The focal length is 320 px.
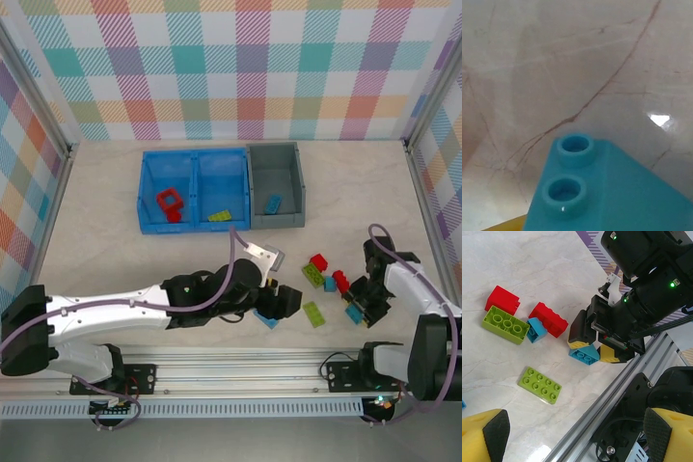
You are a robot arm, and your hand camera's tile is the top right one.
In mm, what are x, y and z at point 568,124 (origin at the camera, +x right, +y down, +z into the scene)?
(-2, 3, 89)

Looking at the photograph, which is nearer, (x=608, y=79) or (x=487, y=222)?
(x=608, y=79)

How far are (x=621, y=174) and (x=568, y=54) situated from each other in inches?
1.29

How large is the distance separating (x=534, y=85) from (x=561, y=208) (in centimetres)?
3.2

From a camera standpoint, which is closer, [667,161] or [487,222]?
[667,161]

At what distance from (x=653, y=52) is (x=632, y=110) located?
0.055 ft

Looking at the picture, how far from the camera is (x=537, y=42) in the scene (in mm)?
78

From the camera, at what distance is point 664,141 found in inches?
3.45

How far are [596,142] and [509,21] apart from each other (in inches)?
1.48

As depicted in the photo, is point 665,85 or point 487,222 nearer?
point 665,85

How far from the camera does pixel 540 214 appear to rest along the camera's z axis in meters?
0.070

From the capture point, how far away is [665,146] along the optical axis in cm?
8.8

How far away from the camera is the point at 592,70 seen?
0.079m

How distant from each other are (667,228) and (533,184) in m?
0.043

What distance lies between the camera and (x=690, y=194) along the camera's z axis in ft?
0.318

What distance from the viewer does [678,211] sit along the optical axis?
89 mm

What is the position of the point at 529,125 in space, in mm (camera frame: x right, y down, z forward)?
(-13, 3, 91)

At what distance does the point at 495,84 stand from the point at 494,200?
1.69 inches

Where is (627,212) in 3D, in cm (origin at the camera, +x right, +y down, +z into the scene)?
(1.2, 2.2, 7.4)

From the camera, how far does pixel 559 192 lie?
75 millimetres

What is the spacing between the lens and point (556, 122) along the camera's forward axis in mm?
89
